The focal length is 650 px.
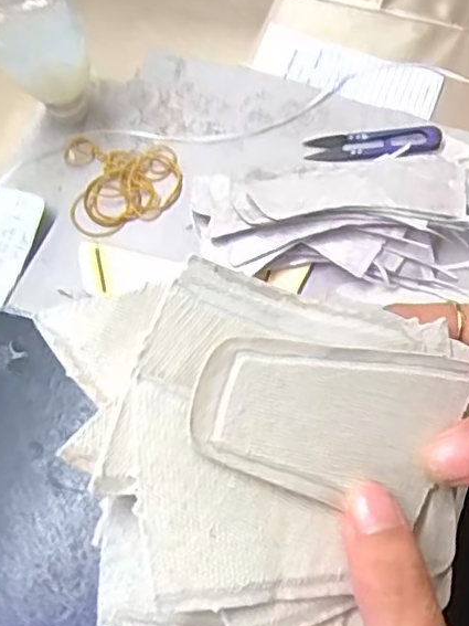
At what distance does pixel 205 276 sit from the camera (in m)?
0.18

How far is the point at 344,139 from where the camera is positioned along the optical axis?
1.663 ft

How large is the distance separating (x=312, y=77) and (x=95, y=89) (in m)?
0.17

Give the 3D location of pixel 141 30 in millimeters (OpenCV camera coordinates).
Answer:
(-76, -233, 568)

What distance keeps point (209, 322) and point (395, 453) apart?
6.8 centimetres

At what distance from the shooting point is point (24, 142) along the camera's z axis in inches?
20.84

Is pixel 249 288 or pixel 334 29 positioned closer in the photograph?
pixel 249 288

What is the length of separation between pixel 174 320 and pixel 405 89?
418 millimetres

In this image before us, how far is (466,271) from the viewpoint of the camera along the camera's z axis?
45.0 centimetres

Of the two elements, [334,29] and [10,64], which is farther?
[334,29]

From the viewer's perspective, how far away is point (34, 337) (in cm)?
43.4

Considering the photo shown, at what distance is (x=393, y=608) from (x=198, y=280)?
98 millimetres

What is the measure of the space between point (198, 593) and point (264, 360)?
0.06 m

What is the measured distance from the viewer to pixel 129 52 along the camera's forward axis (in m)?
0.56

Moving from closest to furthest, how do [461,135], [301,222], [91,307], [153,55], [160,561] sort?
[160,561] → [91,307] → [301,222] → [461,135] → [153,55]

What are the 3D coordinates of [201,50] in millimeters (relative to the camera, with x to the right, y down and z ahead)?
(-26, -215, 559)

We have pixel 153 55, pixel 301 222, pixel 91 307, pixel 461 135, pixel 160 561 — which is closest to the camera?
pixel 160 561

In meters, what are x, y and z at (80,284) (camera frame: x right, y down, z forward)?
(-0.108, -0.019, 0.471)

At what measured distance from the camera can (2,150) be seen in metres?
0.53

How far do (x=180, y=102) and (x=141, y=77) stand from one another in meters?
0.04

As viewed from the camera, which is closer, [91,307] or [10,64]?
[91,307]

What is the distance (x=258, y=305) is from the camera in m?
0.18

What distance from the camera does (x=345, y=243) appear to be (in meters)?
0.45
